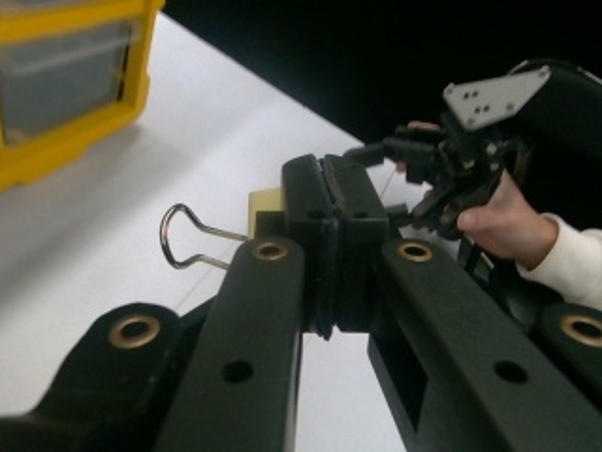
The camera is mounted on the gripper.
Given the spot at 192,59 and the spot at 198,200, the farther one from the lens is the spot at 192,59.
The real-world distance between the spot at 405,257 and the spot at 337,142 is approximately 45.6 centimetres.
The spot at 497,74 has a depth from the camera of 116.8 centimetres.
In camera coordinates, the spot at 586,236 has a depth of 40.1 centimetres.
